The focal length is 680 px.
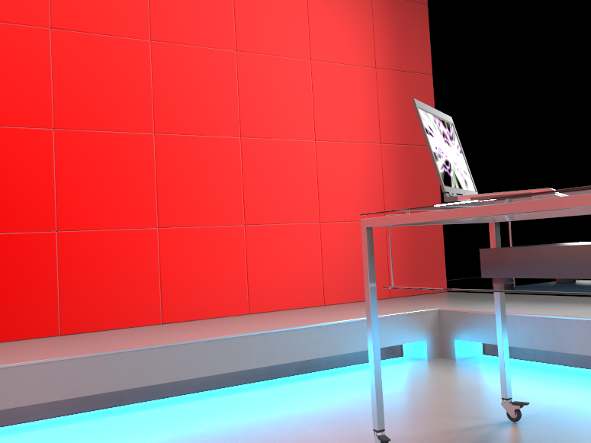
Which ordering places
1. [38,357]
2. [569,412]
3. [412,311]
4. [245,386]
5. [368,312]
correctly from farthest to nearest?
[412,311] → [245,386] → [38,357] → [569,412] → [368,312]

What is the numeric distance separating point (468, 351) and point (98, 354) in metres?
1.82

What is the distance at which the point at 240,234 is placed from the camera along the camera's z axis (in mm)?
3815

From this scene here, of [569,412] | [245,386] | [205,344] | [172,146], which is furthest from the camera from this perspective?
[172,146]

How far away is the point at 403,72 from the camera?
14.7 ft

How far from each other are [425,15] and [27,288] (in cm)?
309

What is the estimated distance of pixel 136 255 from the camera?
3.51 metres

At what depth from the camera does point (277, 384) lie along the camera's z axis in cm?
305

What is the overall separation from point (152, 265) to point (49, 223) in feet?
1.79

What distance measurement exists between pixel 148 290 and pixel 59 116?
97cm

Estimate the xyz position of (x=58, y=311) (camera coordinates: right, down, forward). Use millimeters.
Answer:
(-1131, 429, 3311)

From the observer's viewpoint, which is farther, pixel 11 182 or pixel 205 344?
pixel 11 182

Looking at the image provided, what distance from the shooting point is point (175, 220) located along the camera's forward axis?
363 centimetres

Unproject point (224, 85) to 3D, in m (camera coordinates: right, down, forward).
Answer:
(-0.40, -0.77, 3.82)

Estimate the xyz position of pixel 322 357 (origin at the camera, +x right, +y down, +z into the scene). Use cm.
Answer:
(13, 67, 333)

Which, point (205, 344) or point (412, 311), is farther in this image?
point (412, 311)

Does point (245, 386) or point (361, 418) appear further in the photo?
point (245, 386)

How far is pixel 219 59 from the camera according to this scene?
12.5ft

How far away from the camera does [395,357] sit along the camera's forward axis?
11.6 ft

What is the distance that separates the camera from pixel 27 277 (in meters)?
3.25

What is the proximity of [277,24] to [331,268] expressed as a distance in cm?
150

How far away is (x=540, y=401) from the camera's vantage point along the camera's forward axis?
7.94 ft

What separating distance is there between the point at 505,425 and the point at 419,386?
2.25ft
